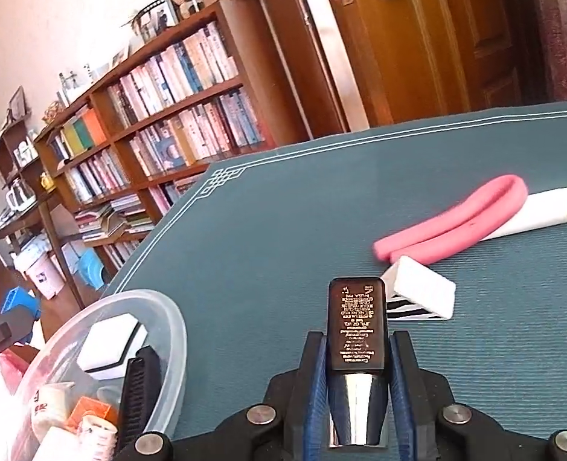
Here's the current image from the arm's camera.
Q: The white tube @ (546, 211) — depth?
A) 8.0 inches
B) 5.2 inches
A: A
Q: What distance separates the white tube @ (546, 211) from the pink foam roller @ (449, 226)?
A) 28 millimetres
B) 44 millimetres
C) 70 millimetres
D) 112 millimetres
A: C
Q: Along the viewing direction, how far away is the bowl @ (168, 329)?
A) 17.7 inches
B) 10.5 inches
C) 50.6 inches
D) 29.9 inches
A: B
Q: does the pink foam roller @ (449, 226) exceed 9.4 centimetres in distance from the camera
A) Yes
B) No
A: A
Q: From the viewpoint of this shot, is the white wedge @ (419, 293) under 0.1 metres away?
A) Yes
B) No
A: B
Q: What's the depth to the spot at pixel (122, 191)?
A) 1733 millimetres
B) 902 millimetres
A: A
